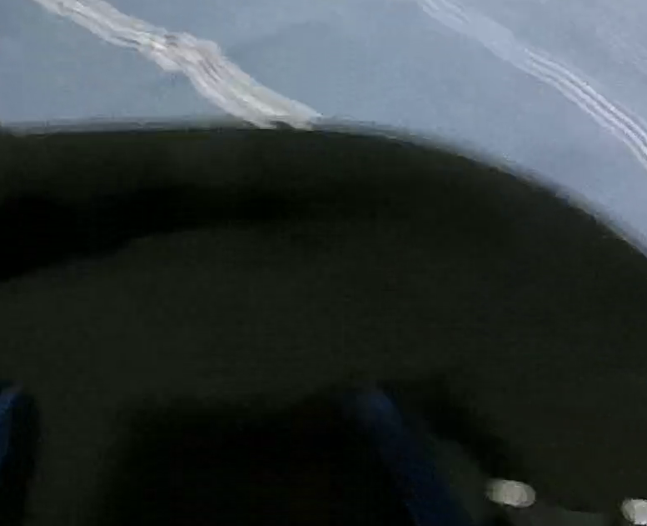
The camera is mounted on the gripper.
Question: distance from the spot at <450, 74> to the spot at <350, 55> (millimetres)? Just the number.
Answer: 70

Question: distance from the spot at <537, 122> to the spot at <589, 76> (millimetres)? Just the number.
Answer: 106

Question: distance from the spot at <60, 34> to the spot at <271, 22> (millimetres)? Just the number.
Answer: 140

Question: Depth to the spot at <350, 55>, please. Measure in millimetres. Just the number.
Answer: 310

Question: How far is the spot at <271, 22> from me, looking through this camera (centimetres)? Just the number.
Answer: 31.7

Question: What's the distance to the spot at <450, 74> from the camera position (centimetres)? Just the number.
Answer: 32.3

